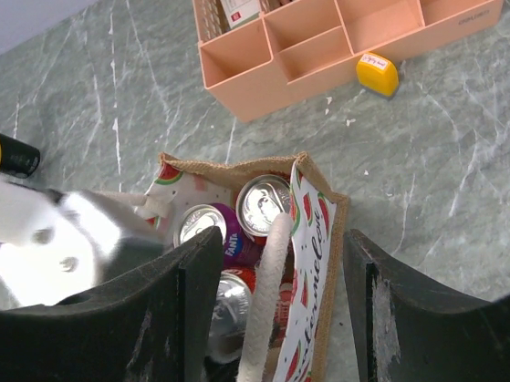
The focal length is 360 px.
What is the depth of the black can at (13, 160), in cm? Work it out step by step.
Real span ≈ 5.4 cm
Edge pixels: (9, 174), (20, 141)
Apparent span = √((20 − 9)² + (174 − 141)²) = 35 px
Distance from the camera = focal length × real span / apparent span = 360 × 5.4 / 35 = 55.5 cm
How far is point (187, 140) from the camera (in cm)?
49.8
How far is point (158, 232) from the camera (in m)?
0.147
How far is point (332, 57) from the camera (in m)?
0.431
